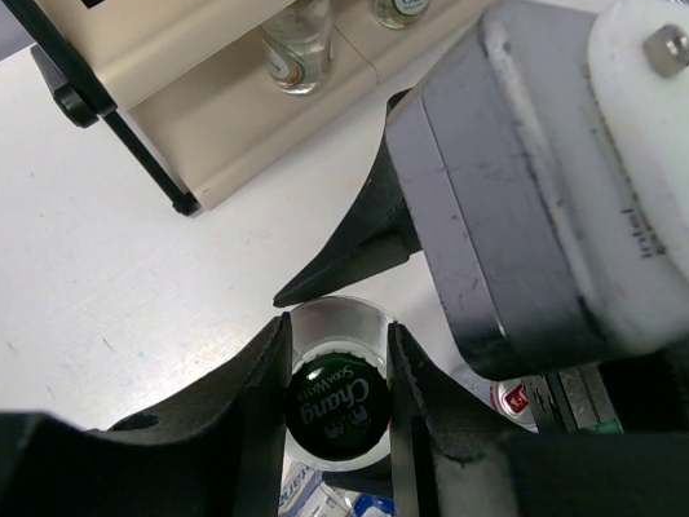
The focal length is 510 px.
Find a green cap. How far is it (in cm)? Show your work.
Position in the image: (338, 401)
Endpoints: (338, 353), (338, 459)
Span in pixels = 459 - 353 = 106 px
True span: about 2.6 cm
Distance from the camera = focal length * true span / span in pixels = 510 * 2.6 / 106 = 12.5 cm
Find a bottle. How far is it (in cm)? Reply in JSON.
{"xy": [297, 32], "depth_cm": 42.0}
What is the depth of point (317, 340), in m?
0.15
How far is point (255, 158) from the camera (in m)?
0.51
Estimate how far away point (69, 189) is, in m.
0.50
